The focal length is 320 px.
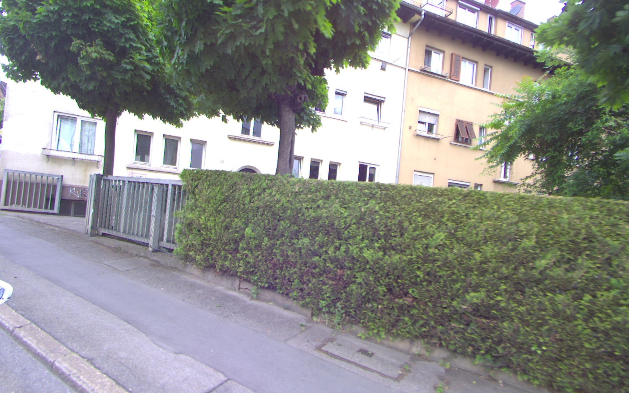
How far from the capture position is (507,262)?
8.86 feet

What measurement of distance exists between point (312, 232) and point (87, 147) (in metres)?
9.93

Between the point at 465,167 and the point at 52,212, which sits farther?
the point at 465,167

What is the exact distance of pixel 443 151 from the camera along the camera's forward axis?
15802 mm

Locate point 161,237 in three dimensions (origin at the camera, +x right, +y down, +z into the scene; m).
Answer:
(-2.63, 0.52, 5.49)

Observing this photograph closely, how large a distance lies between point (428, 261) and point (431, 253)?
74 mm

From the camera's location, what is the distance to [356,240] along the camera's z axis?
3.40 meters

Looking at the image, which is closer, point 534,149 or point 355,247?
point 355,247

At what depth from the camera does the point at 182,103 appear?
6.47m

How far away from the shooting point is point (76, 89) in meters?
5.93

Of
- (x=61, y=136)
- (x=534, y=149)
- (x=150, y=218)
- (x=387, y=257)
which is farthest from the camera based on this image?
(x=61, y=136)

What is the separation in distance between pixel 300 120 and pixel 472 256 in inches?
119

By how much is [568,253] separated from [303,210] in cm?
246

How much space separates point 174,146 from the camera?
38.5 feet

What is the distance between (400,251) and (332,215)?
0.84m

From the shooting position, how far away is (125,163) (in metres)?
10.5

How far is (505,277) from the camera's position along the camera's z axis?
8.92ft

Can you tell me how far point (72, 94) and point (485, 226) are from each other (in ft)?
23.3

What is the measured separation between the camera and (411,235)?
3.11m

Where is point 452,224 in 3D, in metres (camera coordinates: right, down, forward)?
(1.26, 0.17, 2.98)

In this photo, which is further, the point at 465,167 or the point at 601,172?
the point at 465,167

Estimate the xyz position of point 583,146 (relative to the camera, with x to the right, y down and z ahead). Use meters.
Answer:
(6.78, -1.42, 8.17)

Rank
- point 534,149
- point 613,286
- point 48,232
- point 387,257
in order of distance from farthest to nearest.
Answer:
1. point 534,149
2. point 48,232
3. point 387,257
4. point 613,286
